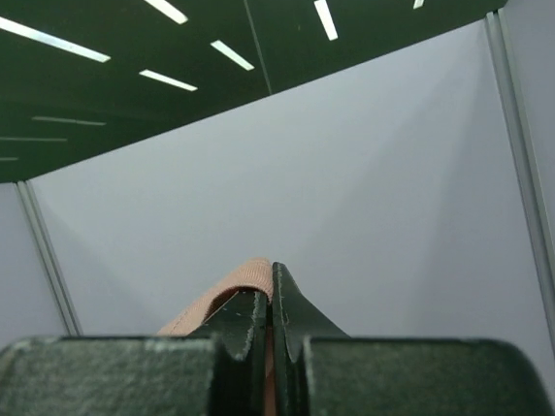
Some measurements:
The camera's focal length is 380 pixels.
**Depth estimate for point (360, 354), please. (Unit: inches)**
Point (360, 354) sits about 1.3in away.

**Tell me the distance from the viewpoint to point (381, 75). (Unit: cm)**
The camera is 78.0cm from point (381, 75).

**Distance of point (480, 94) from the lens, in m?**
It's roughly 0.743m from the lens.

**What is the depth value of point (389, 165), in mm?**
Looks like 805mm.

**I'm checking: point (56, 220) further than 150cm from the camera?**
No

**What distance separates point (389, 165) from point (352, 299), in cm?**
About 31.4cm.

